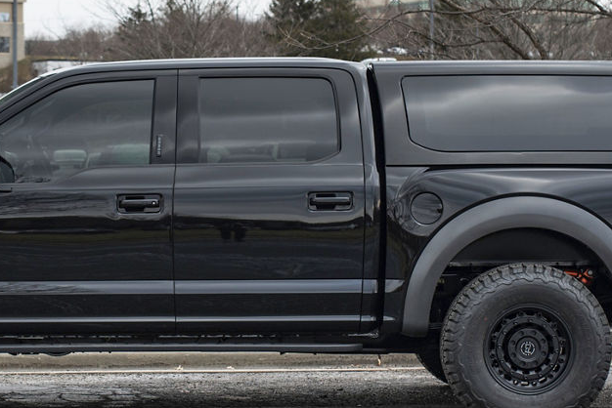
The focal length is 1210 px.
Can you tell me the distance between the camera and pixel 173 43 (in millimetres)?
26107

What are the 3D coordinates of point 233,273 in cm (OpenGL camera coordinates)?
(-40, -38, -659)

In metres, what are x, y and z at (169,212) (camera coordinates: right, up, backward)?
(-0.74, -0.05, -6.55)

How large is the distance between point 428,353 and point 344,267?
4.78 feet

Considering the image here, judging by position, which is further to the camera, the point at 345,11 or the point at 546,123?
the point at 345,11

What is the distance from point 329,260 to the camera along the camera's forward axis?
663cm

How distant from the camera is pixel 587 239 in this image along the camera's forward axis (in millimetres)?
6706

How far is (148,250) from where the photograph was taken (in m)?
6.55

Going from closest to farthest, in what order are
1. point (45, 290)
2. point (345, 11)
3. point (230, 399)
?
point (45, 290), point (230, 399), point (345, 11)

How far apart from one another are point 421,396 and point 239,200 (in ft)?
6.84

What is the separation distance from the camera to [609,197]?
678 cm

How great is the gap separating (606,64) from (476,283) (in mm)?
1521

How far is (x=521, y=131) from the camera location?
22.6 ft

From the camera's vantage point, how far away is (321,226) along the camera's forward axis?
661 centimetres

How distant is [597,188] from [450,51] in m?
6.89

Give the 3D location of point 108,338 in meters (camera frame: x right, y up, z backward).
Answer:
(-1.10, -0.75, -6.68)

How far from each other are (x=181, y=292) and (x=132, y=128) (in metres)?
0.96

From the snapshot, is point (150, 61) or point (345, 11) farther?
point (345, 11)

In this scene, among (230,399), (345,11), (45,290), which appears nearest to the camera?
(45,290)

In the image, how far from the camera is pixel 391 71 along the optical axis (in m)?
6.97

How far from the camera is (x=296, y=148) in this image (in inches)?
265

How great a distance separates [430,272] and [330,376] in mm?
2244

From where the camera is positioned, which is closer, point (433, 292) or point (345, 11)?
point (433, 292)
